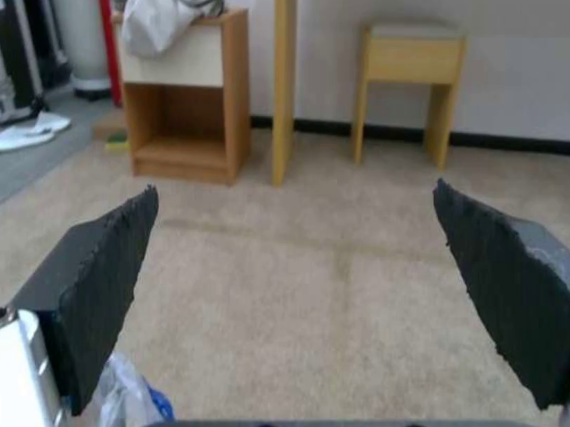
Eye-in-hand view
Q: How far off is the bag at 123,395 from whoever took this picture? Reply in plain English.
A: Its depth is about 33.7 cm.
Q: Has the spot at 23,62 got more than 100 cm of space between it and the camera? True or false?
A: True.
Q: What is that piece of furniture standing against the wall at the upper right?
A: It looks like a small wooden stool with a pale padded top.
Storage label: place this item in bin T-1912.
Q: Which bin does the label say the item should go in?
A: The label says it should go in bin T-1912.
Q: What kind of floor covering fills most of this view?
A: Most of the floor is covered with beige carpet.
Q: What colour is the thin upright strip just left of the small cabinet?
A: The thin upright strip is red.
